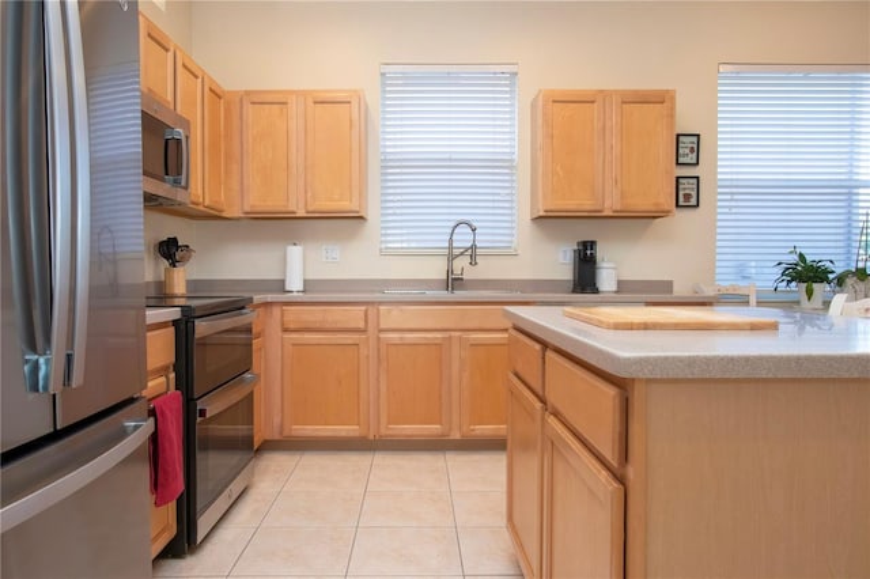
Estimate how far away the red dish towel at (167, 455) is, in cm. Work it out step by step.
Opposite edges: (166, 392), (168, 505)
True size ≈ 34.4 cm
Size in the image = sqrt((168 - 166)^2 + (505 - 392)^2) = 113 px
Focal length ≈ 490 px
Depth = focal length * true size / size in the image = 490 * 34.4 / 113 = 149.2 cm
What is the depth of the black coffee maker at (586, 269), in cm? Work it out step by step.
Opposite edges: (584, 240), (585, 293)
True size ≈ 35.0 cm
Size in the image = sqrt((585 - 584)^2 + (293 - 240)^2) = 53 px
Depth = focal length * true size / size in the image = 490 * 35.0 / 53 = 323.6 cm
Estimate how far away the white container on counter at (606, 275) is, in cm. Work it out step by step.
Opposite edges: (606, 261), (606, 292)
True size ≈ 21.2 cm
Size in the image = 292 - 261 = 31 px
Depth = focal length * true size / size in the image = 490 * 21.2 / 31 = 335.1 cm
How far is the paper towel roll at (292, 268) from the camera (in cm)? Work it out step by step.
Opposite edges: (294, 242), (294, 293)
True size ≈ 33.3 cm
Size in the image = 293 - 242 = 51 px
Depth = focal length * true size / size in the image = 490 * 33.3 / 51 = 319.9 cm
